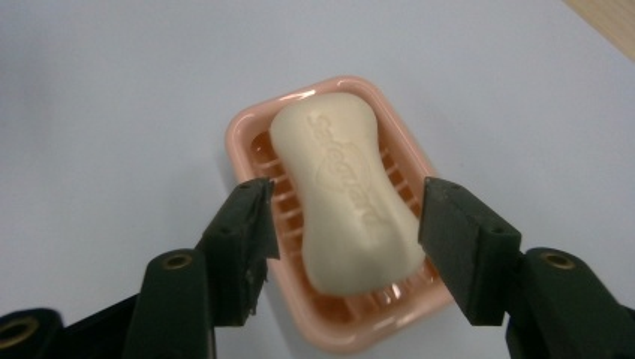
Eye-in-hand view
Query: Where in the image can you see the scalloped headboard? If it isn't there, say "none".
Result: none
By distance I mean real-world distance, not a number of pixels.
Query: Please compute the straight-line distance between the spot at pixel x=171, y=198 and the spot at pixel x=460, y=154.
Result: approximately 0.167 meters
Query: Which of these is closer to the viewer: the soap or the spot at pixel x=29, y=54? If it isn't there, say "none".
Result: the soap
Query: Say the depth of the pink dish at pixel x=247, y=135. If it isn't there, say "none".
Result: approximately 0.162 meters
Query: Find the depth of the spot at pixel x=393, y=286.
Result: approximately 0.134 meters
